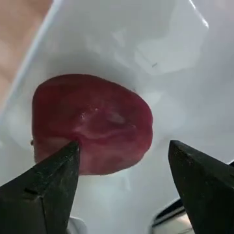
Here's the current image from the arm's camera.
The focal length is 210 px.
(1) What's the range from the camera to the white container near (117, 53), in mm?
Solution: about 148mm
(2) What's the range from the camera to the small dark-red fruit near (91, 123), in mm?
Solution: about 118mm
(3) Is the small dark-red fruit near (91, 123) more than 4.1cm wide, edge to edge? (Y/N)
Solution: Y
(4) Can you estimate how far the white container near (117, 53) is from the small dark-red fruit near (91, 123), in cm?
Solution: about 5.9cm
